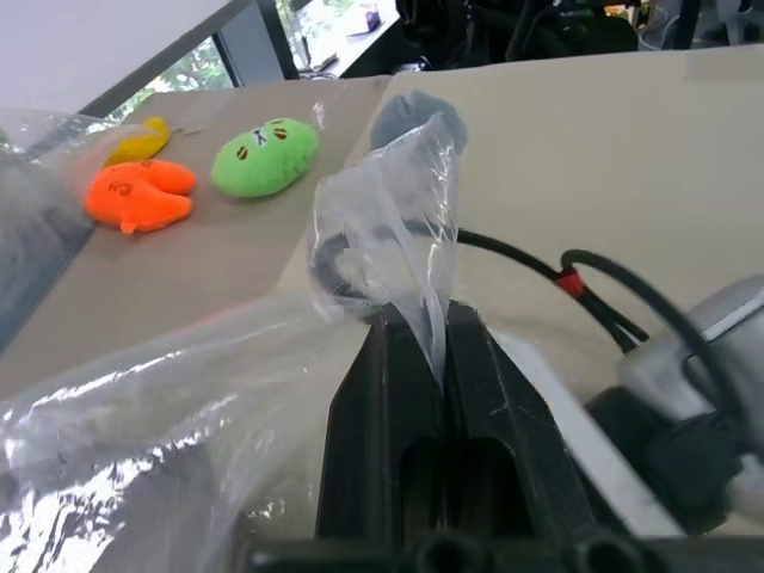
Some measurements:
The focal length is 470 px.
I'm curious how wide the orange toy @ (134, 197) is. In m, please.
0.092m
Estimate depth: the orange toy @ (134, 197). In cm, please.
41.2cm
